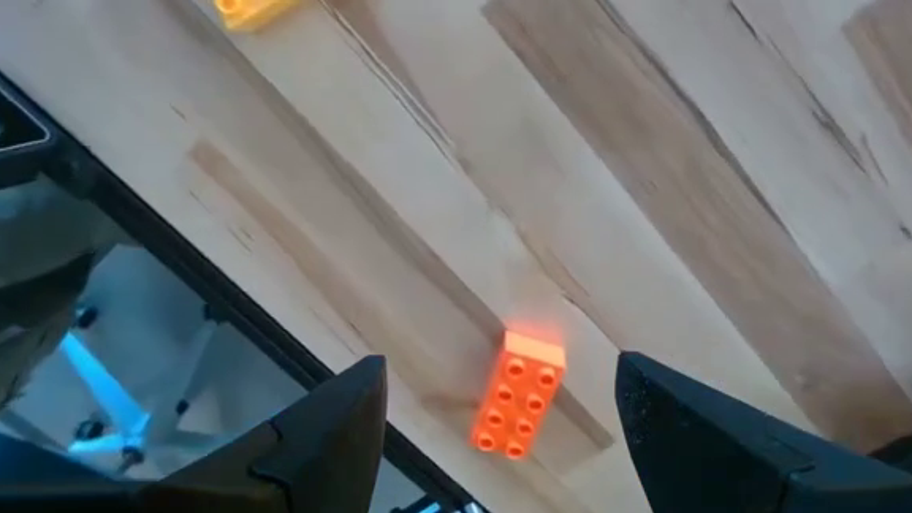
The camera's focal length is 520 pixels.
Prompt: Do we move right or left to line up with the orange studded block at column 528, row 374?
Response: right

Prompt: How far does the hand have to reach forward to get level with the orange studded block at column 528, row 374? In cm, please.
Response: 13.1

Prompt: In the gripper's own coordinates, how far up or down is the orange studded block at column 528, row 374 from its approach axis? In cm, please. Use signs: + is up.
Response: -7.7

